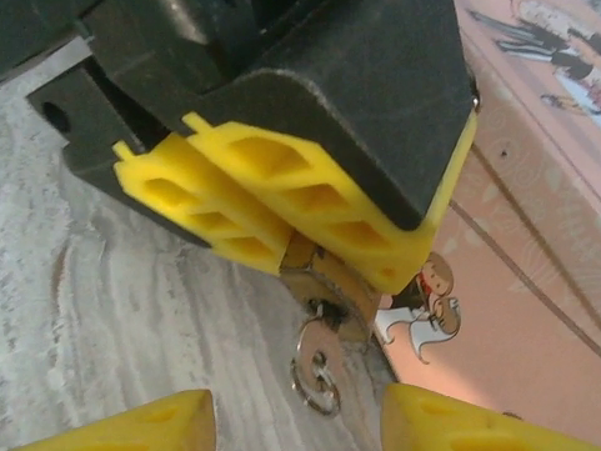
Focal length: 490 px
Give me the range from the camera to pixel (115, 417). -> Approximately 78 mm.
Give me the range from the camera to pixel (48, 306). -> Approximately 138 mm.
Give me the range from the camera to pixel (599, 75). -> Approximately 188 mm.
